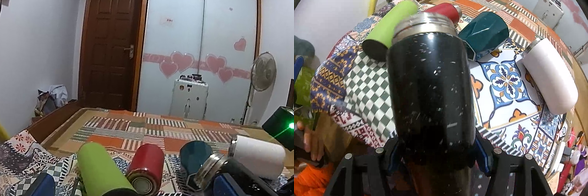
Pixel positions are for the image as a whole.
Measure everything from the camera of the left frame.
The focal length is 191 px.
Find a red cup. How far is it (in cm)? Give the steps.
Position in the image: (147, 168)
Endpoints: (127, 168), (162, 172)
Span in pixels = √((162 − 127)² + (172 − 168)²) = 35 px
Actual span ≈ 5.8 cm
Depth = focal length × actual span / span in pixels = 191 × 5.8 / 35 = 31.7 cm
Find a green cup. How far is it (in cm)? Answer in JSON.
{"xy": [106, 184], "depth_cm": 23.0}
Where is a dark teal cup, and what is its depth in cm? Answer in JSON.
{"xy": [193, 162], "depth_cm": 32.8}
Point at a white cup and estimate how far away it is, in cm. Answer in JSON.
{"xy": [259, 156], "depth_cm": 34.1}
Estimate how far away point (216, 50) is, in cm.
209.0
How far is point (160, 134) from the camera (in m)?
1.118
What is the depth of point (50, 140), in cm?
87.3
